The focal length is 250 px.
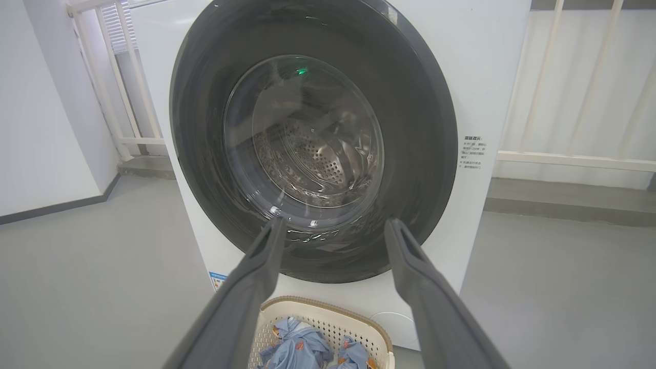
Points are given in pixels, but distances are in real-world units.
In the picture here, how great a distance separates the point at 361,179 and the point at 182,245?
2.647ft

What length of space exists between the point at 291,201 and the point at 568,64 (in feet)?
3.808

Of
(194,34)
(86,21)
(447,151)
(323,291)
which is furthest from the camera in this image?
(86,21)

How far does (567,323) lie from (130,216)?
161.4 centimetres

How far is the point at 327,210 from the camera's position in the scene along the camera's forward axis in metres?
0.490

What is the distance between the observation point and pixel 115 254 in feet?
2.943

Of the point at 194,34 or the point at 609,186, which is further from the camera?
the point at 609,186

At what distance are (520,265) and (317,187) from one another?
2.518 ft

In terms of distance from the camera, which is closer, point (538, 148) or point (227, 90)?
point (227, 90)

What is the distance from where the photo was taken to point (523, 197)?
1.071 m

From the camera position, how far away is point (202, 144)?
1.489 feet

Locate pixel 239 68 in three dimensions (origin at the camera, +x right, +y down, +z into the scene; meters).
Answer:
(-0.132, -0.177, 0.382)

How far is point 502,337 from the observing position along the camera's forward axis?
578mm

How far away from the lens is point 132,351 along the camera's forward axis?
568 mm

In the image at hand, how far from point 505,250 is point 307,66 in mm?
928

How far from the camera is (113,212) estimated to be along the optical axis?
3.870ft

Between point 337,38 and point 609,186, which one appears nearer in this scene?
point 337,38

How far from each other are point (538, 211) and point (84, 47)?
2389 mm

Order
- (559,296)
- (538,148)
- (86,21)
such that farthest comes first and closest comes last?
(86,21)
(538,148)
(559,296)

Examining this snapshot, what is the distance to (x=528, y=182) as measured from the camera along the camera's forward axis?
3.855 ft

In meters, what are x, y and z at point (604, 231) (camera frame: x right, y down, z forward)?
(1.099, 0.184, 0.940)

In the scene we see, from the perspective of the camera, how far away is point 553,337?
1.870 feet

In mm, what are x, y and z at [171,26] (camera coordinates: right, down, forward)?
(-246, -253, 393)
